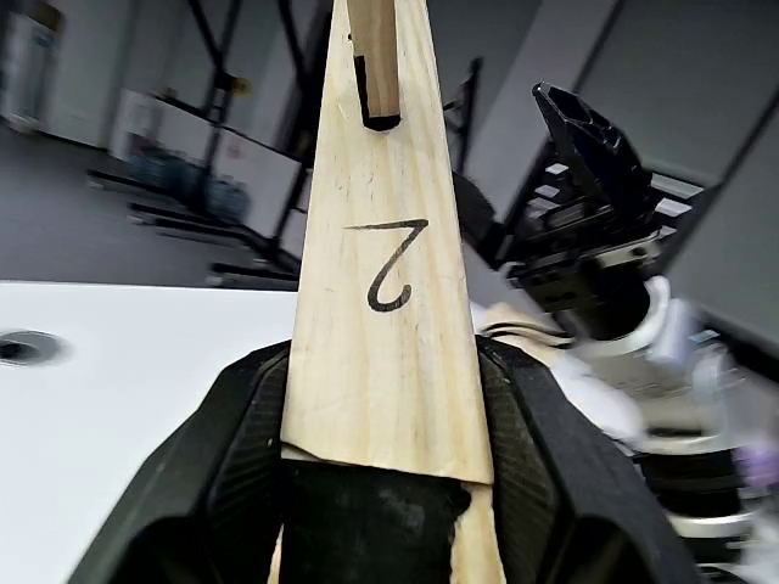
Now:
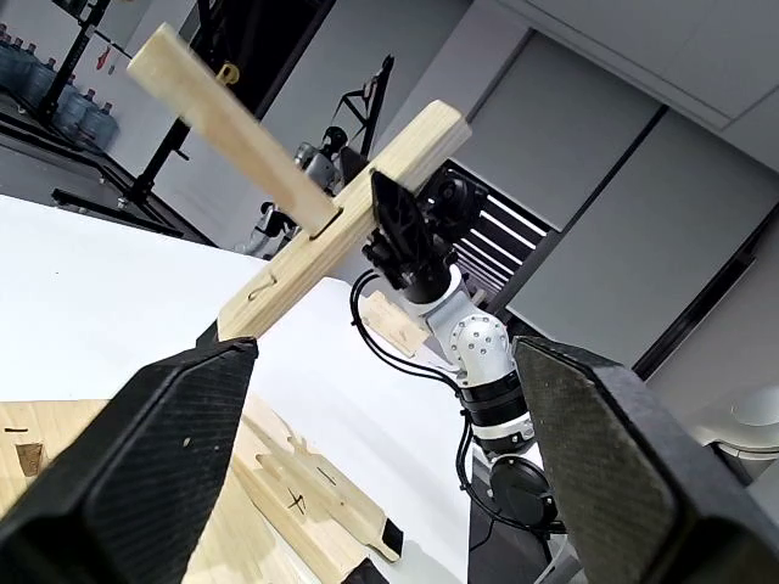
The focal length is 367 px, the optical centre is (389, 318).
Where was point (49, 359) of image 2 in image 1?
hidden
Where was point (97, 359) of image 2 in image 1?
hidden
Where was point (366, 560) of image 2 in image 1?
out of view
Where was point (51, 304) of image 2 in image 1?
hidden
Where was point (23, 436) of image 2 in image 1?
hidden
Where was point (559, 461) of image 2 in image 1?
on the gripper
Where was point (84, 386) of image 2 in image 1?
hidden
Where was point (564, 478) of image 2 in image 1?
on the gripper
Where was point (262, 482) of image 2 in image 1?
hidden
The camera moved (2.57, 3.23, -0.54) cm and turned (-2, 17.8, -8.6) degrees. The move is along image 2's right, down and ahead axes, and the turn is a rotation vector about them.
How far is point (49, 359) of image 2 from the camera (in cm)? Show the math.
Match in image 1: hidden, so can't triangulate
Estimated depth ≈ 29.2 cm
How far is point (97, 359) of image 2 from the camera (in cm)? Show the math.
Match in image 1: hidden, so can't triangulate
Estimated depth ≈ 32.5 cm
